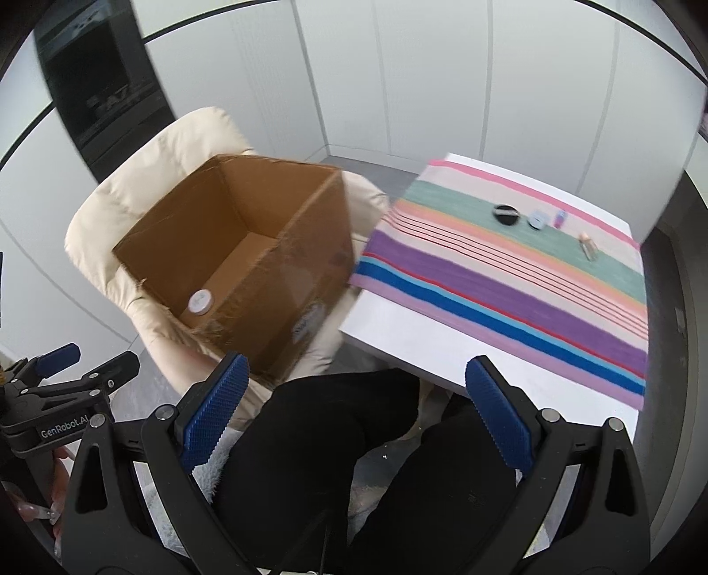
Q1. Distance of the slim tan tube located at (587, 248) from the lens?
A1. ~41.0 centimetres

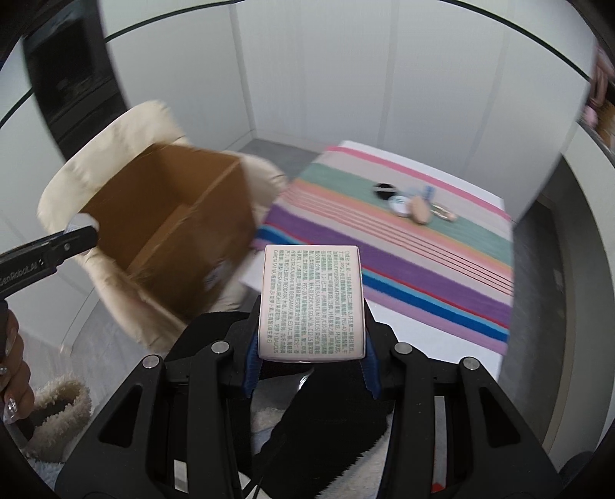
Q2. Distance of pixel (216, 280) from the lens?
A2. ~42.8 centimetres

